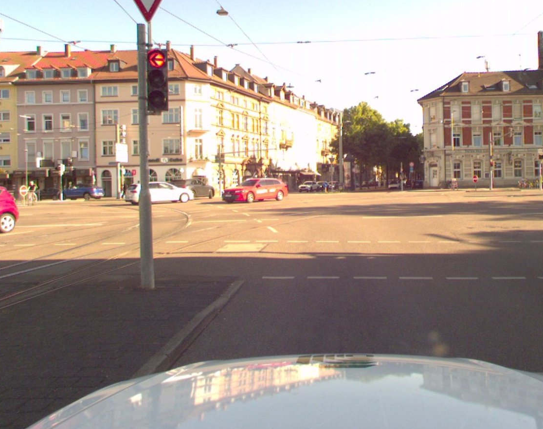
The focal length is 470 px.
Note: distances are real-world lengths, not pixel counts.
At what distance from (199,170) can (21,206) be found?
44551mm

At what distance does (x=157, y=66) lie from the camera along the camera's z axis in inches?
250

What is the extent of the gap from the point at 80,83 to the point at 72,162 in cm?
964

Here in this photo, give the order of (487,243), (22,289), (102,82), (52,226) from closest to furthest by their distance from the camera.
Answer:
(22,289) < (487,243) < (52,226) < (102,82)

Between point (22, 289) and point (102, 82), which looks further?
point (102, 82)

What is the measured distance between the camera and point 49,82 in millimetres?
60668

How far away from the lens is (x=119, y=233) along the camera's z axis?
13.9 m

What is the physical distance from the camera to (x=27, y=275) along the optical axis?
8.03 meters

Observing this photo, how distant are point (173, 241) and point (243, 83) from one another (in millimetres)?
63596

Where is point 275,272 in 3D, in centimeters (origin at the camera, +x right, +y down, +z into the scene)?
(11, 89, 762)

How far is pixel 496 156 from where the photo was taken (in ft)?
177

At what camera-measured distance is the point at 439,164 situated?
5536 cm

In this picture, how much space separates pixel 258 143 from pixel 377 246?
64961mm

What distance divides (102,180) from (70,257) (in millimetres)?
54734

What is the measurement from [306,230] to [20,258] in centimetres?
661

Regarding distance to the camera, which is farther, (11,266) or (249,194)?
(249,194)

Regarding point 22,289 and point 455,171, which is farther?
point 455,171

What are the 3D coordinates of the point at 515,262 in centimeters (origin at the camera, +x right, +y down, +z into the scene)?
(428, 83, 783)

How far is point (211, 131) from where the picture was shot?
61085 millimetres

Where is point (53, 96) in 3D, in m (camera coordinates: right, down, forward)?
(-26.43, -14.67, 61.22)

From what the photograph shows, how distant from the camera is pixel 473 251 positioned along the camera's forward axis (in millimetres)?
8994

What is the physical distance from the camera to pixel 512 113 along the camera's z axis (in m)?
53.3

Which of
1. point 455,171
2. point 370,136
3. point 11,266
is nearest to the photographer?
point 11,266
